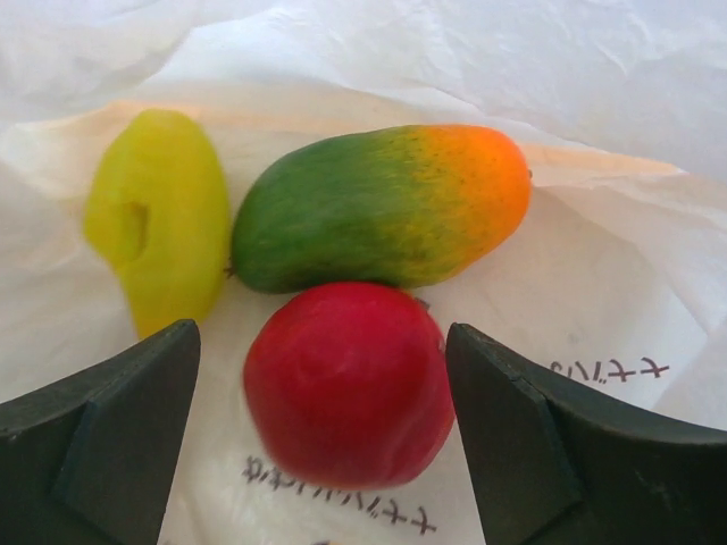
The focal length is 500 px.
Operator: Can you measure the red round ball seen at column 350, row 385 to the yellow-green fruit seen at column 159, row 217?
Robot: Around 94 mm.
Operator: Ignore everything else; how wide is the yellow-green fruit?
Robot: Around 55 mm.
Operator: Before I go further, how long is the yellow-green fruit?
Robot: Around 78 mm.
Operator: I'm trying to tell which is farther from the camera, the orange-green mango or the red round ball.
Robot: The orange-green mango.
